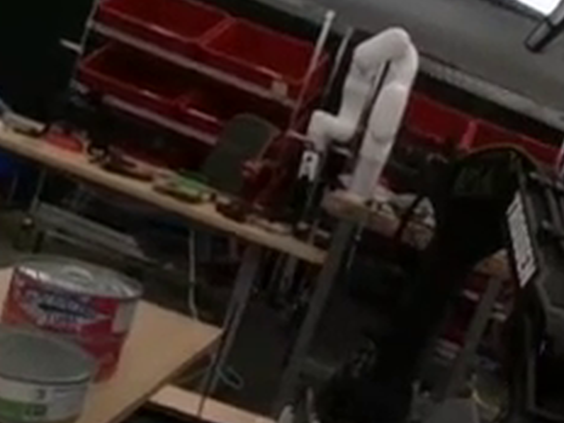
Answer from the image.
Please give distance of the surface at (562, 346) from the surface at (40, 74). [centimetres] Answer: 414.8 cm.
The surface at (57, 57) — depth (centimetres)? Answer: 434.8 cm.
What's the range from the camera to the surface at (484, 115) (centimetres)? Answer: 463.9 cm.
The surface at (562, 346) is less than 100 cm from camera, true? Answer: Yep.
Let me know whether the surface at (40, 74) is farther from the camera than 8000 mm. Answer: Nope.
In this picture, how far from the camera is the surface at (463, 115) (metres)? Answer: 4.611 m.
